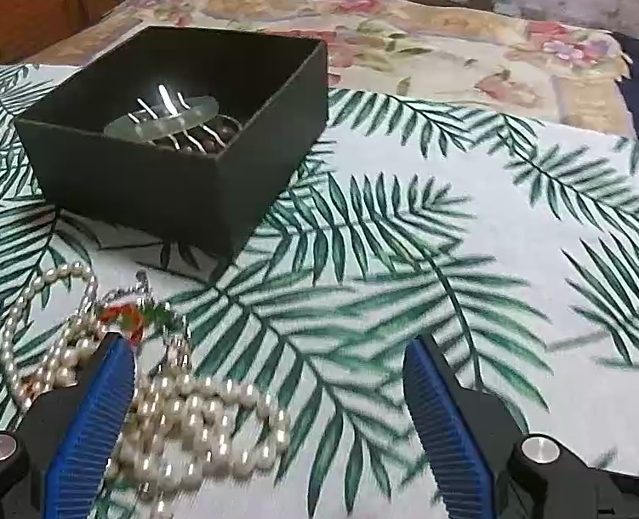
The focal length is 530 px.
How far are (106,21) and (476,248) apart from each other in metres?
1.33

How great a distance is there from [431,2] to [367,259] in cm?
169.8

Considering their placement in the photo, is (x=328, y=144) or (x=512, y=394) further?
(x=328, y=144)

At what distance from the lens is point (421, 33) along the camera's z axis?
1179 mm

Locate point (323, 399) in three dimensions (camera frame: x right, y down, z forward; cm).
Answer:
(0.2, 5.2, 18.9)

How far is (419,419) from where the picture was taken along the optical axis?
0.11m

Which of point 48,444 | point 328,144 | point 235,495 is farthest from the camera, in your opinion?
point 328,144

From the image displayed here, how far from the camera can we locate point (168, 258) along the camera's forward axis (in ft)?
0.79

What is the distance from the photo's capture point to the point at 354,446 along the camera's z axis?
6.89 inches

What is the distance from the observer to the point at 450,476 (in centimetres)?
8.9

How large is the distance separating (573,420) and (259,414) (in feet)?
0.39

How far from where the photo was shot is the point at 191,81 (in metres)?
0.32

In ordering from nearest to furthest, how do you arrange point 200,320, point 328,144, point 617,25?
point 200,320, point 328,144, point 617,25

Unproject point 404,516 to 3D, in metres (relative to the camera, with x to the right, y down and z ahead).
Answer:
(0.029, 0.084, 0.156)

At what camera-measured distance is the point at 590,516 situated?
64 millimetres

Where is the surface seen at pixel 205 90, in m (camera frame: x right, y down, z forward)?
(-0.073, -0.110, 0.323)

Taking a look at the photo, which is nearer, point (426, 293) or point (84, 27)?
point (426, 293)

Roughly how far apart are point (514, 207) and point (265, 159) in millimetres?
132

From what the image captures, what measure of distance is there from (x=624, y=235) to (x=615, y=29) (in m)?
1.93

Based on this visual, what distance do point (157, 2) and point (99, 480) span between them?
4.831 feet

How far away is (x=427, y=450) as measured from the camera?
0.10m

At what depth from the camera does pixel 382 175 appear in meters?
0.28

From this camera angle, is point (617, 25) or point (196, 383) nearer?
point (196, 383)
